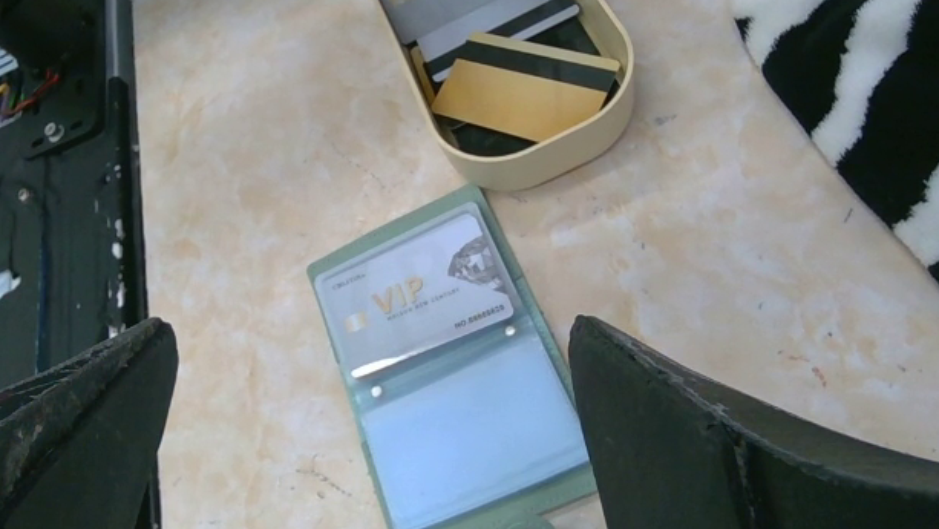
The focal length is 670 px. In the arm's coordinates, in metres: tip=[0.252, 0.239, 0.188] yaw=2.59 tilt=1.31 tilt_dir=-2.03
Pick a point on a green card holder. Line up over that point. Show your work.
Green card holder: at (460, 391)
Going straight down, the gripper lands at: (498, 435)
Error right in the picture ≈ -0.017 m
Error up in the picture ≈ 0.020 m
Picture right, in the arm's axes = (cos(yaw), sin(yaw)) = (cos(2.59), sin(2.59)) = (-0.852, 0.524)
Picture up, in the arm's axes = (-sin(yaw), cos(yaw)) = (-0.524, -0.852)
Move = error right · picture right + error up · picture up = -0.017 · (-0.852, 0.524) + 0.020 · (-0.524, -0.852) = (0.004, -0.026) m
New position = tip + move = (0.252, 0.239) + (0.004, -0.026) = (0.256, 0.213) m
Length of the move = √(0.004² + (-0.026)²) = 0.026 m
Already lined up (within 0.02 m)? 0.026 ≥ 0.02, so no
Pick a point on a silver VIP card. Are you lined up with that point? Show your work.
Silver VIP card: at (412, 292)
Going straight down, the gripper lands at: (498, 435)
Error right in the picture ≈ -0.037 m
Error up in the picture ≈ 0.069 m
Picture right, in the arm's axes = (cos(yaw), sin(yaw)) = (cos(2.59), sin(2.59)) = (-0.852, 0.524)
Picture up, in the arm's axes = (-sin(yaw), cos(yaw)) = (-0.524, -0.852)
Move = error right · picture right + error up · picture up = -0.037 · (-0.852, 0.524) + 0.069 · (-0.524, -0.852) = (-0.005, -0.078) m
New position = tip + move = (0.252, 0.239) + (-0.005, -0.078) = (0.247, 0.161) m
Length of the move = √((-0.005)² + (-0.078)²) = 0.078 m
Lined up (within 0.02 m)? 0.078 ≥ 0.02, so no
